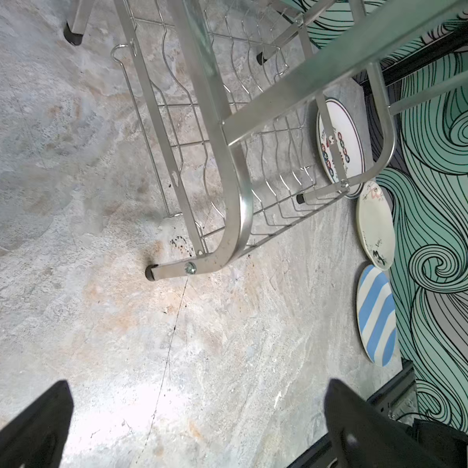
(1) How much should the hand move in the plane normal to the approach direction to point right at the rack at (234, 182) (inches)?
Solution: Go 0.8 inches right and 1.9 inches up.
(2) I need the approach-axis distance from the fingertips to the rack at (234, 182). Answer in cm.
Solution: 8.1 centimetres from the fingertips.
